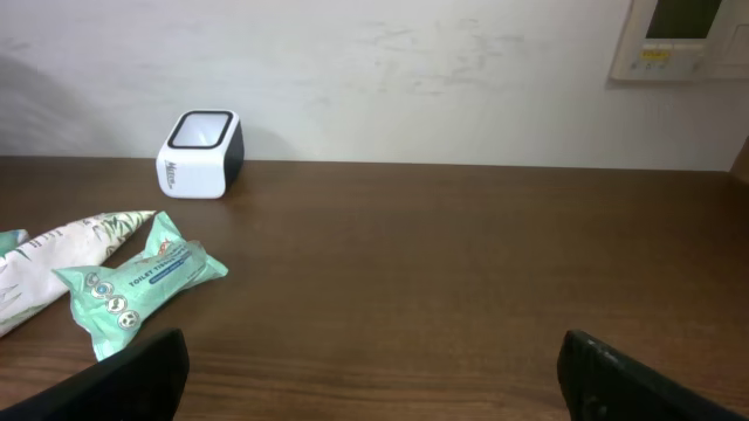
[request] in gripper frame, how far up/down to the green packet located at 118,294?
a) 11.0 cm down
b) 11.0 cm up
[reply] a
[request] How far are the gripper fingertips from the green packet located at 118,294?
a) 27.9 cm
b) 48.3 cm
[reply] a
